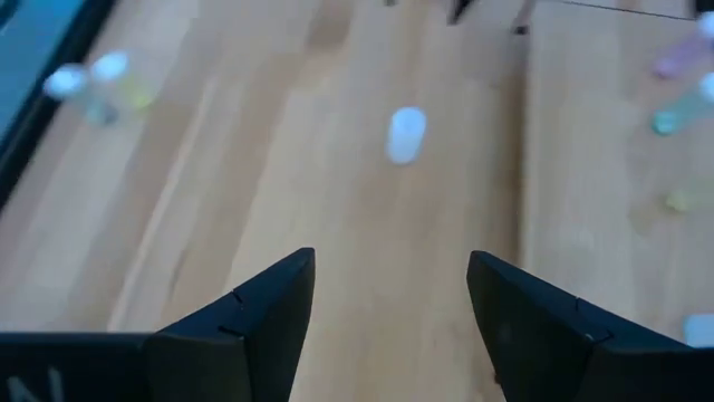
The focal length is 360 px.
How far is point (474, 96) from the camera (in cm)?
41.3
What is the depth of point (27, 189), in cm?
36.3
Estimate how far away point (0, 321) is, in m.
0.324
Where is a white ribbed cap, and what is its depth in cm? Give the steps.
Position in the image: (65, 83)
Edge pixels: (56, 70), (75, 94)
Size in the image = sqrt((75 - 56)**2 + (94 - 70)**2) = 31 px
Real size ~ 2.7 cm
Distance from the camera = focal length * real size / size in the image = 360 * 2.7 / 31 = 31.4 cm
